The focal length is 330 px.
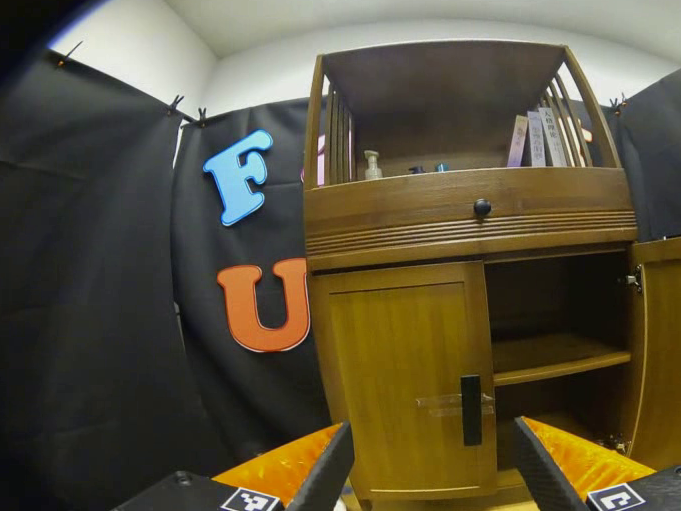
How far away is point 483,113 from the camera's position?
2.392 feet

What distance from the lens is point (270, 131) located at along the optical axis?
3.256 ft

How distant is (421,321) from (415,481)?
13.91 inches

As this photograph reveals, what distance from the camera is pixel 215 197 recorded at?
97.9 cm

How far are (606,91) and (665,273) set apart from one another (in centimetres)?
123.7

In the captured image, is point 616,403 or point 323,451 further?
point 616,403

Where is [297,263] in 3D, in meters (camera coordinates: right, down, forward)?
(-0.123, 0.024, 0.902)

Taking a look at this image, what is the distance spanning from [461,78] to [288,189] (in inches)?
23.26

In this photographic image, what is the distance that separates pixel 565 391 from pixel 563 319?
0.237 metres

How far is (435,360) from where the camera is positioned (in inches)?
16.87

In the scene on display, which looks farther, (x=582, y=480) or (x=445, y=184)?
(x=445, y=184)

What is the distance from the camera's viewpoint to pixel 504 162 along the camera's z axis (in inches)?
26.68

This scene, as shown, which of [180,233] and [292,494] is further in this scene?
[180,233]

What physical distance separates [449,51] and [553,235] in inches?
20.15

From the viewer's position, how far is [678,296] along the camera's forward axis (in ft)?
0.762

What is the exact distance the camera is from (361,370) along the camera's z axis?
456mm

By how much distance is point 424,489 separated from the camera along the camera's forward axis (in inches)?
16.80

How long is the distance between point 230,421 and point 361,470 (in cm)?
61.6

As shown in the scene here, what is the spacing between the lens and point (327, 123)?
0.621 metres

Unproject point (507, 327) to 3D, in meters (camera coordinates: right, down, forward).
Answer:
(0.396, 0.197, 0.672)

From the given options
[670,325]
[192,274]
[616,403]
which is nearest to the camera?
[670,325]

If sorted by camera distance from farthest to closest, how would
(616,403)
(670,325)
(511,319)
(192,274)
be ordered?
(192,274) → (511,319) → (616,403) → (670,325)

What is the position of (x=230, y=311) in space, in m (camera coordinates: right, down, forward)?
(-0.339, 0.177, 0.913)
